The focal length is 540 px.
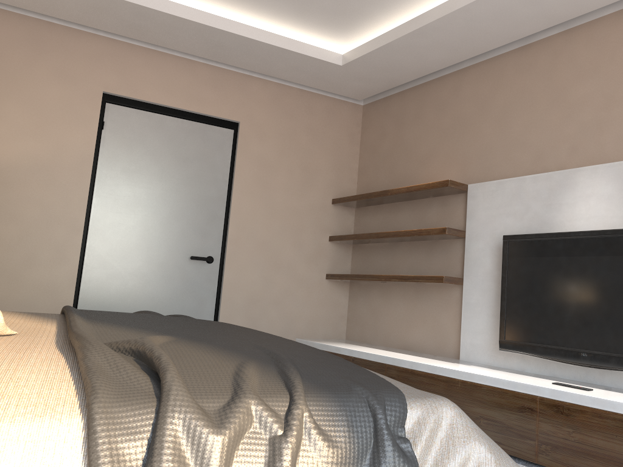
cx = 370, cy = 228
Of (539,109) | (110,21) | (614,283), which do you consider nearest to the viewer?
(614,283)

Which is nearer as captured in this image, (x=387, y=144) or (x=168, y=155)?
(x=168, y=155)

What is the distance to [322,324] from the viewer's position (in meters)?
4.53

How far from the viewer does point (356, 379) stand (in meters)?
1.07

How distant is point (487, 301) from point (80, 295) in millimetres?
2782

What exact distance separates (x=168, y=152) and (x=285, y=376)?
3493mm

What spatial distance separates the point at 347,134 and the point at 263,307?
1.70 meters

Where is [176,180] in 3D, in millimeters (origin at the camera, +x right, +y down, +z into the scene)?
(-1481, -367, 4096)

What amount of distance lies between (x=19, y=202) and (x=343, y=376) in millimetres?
3385

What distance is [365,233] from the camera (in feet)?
15.1

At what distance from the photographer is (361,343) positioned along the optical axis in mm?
4321

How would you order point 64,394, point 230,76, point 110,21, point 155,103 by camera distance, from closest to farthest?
point 64,394, point 110,21, point 155,103, point 230,76

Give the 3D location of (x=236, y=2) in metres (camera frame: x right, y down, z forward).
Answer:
(-0.91, -1.53, 3.64)

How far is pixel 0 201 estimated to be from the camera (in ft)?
11.5

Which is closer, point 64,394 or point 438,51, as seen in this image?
point 64,394

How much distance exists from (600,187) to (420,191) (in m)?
1.28

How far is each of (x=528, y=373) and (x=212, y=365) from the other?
8.35 feet

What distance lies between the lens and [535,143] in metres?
3.40

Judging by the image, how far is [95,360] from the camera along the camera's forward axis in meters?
0.90

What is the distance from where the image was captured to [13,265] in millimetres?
3500

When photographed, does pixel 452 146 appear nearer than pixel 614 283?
No

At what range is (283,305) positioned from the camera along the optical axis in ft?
14.4

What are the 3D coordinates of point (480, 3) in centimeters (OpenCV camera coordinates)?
(64, -131, 311)
